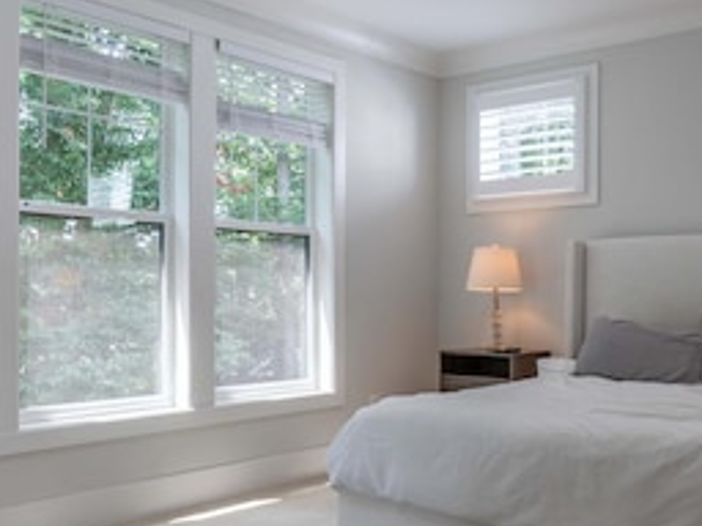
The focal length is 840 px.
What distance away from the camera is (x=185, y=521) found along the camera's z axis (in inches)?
164

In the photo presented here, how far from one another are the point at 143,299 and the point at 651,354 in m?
2.55

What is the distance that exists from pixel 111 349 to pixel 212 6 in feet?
6.08

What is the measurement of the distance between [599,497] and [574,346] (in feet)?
8.04

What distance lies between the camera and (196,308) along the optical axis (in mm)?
4513

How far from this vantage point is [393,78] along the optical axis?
563 cm

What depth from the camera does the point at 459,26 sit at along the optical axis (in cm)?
517

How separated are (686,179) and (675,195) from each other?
11 centimetres

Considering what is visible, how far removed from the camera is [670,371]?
12.7 ft

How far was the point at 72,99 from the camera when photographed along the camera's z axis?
4.20 m

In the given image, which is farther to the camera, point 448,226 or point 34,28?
point 448,226

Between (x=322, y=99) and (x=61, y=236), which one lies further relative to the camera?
(x=322, y=99)

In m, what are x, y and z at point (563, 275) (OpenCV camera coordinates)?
(1.35, 0.08, 5.13)

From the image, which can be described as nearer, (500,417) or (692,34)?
(500,417)

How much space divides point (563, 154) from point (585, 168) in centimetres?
21

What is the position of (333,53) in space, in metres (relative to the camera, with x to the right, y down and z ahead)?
(-0.08, -1.28, 5.23)

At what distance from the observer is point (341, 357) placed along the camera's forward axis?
522 centimetres

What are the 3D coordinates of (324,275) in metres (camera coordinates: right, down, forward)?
(-0.13, 0.08, 5.19)

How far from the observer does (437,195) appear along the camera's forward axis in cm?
589

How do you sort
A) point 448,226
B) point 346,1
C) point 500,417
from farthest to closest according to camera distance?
1. point 448,226
2. point 346,1
3. point 500,417

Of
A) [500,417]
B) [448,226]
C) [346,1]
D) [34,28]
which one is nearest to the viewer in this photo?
[500,417]

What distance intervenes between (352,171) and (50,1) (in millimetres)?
1941

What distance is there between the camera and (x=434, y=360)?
19.1 feet
